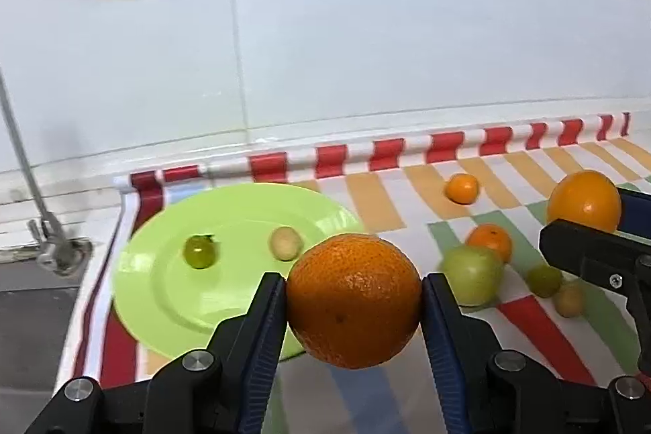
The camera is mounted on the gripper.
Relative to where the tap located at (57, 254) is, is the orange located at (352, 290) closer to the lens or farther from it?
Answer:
Closer
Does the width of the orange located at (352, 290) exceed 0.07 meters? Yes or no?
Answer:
No
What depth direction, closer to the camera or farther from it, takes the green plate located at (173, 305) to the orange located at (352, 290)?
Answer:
Closer
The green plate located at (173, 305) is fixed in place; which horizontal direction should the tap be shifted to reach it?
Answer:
Right
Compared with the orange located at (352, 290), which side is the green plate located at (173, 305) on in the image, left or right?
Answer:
Left
